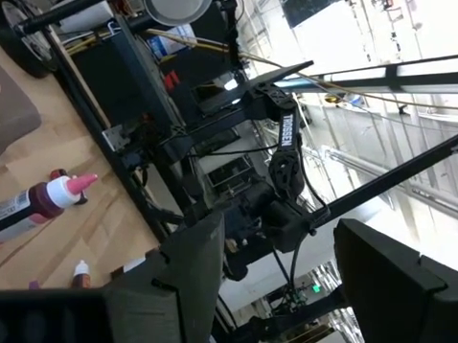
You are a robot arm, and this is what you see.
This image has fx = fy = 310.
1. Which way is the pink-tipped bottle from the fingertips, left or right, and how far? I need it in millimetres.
left: 220 mm
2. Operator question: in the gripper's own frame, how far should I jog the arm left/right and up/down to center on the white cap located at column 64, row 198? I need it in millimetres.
left: 186 mm and down: 64 mm
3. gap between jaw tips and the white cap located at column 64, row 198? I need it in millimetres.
approximately 255 mm
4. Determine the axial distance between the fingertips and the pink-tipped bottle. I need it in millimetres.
approximately 148 mm
